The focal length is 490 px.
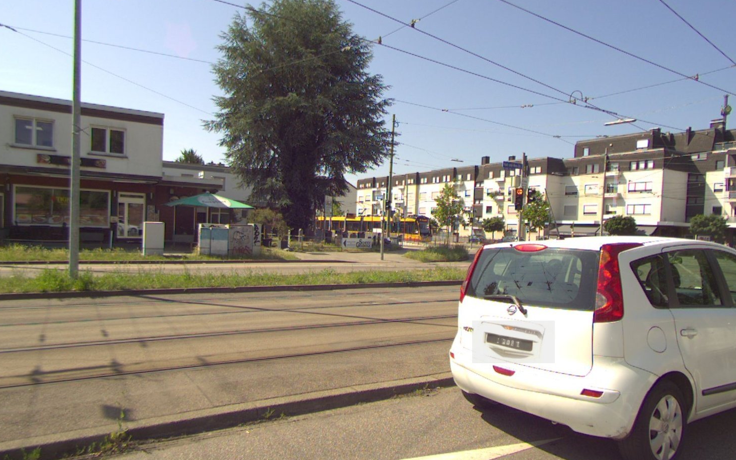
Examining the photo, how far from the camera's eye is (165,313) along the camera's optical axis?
7712 mm

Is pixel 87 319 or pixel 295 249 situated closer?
pixel 87 319

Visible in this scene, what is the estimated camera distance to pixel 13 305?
25.5ft

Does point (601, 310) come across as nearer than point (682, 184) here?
Yes

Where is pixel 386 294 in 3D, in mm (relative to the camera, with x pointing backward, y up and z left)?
(-11297, -1413, -402)

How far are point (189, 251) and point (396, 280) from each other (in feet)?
37.7

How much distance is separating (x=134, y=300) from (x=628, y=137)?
2938 inches

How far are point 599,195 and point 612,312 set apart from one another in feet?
216

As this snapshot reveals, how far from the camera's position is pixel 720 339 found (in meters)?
3.87

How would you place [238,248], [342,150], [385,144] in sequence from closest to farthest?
[238,248] → [342,150] → [385,144]

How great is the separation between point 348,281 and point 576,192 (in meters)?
67.6

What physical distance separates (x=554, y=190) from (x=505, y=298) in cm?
7649

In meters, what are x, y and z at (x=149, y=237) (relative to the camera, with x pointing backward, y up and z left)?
(-20.66, -0.29, 9.43)

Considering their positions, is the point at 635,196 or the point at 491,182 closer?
the point at 635,196

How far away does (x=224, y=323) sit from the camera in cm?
732

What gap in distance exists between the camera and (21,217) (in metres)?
24.2

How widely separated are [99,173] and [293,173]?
49.6ft

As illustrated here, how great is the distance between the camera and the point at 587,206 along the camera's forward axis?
71407 mm

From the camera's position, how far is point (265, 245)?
28071 mm

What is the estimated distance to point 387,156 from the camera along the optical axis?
45598mm

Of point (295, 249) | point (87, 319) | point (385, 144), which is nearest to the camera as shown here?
point (87, 319)

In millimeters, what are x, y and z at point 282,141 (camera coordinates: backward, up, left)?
(-36911, 6387, 6504)

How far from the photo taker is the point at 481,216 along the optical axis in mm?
78301
